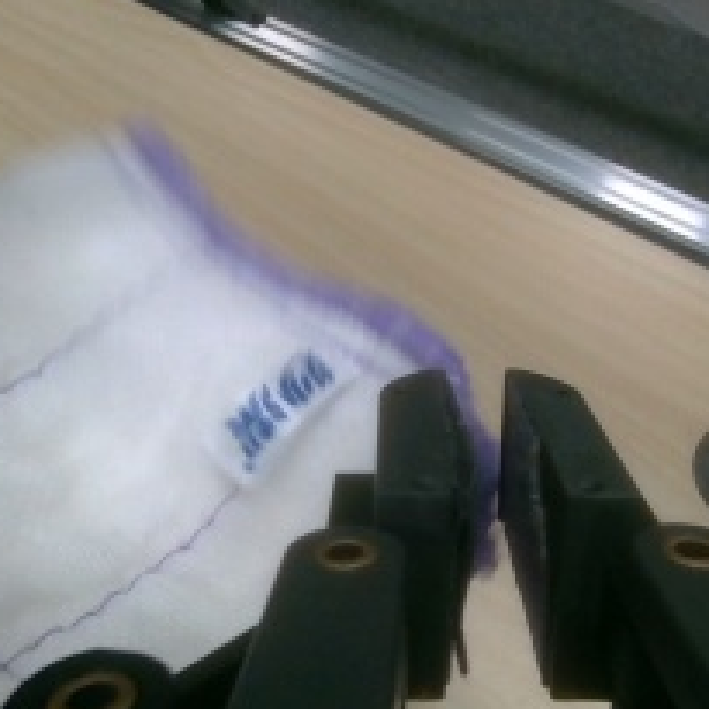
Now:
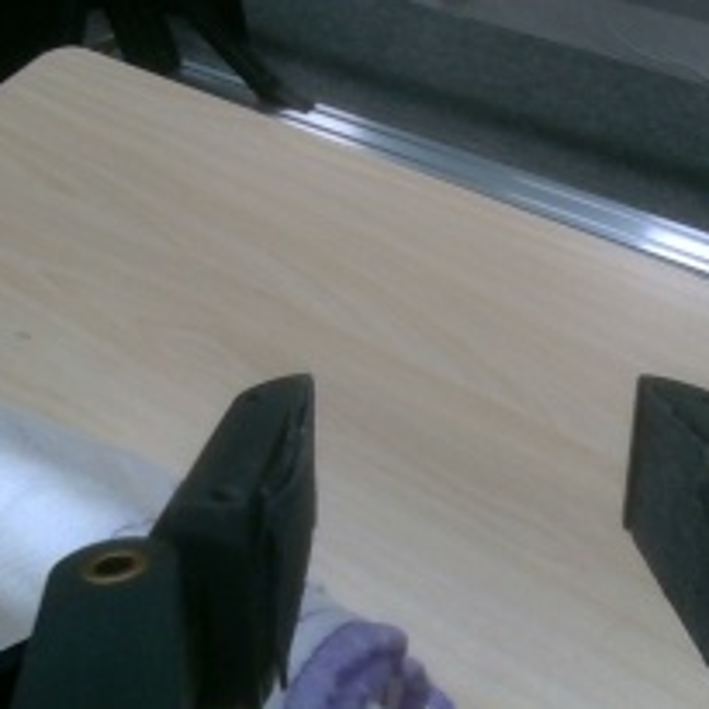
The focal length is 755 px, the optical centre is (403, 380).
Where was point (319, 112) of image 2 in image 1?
[269, 26]
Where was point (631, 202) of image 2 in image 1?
[594, 149]
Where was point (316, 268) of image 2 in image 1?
[245, 220]
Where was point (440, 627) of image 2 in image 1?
hidden
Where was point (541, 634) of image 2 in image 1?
[482, 672]
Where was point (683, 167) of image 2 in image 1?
[651, 116]
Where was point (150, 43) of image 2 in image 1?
out of view
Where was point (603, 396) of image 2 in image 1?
hidden
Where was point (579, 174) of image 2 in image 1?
[544, 116]
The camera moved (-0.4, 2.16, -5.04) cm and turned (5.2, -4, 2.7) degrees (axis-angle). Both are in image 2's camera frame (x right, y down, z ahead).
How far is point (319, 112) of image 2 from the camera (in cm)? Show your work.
Same point in image 1: (269, 26)
Lens distortion: small
Without the rotation = (269, 26) rotated by (-5.2, 4, -2.7) degrees = (313, 115)
Shift in x = 313 - 319 = -6 px, too small to triangulate
Depth ≈ 143.8 cm
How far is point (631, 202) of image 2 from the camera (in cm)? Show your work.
Same point in image 1: (594, 149)
Lens distortion: small
Without the rotation = (594, 149) rotated by (-5.2, 4, -2.7) degrees = (636, 209)
Shift in y = 209 - 202 = 7 px, too small to triangulate
Depth ≈ 127.8 cm
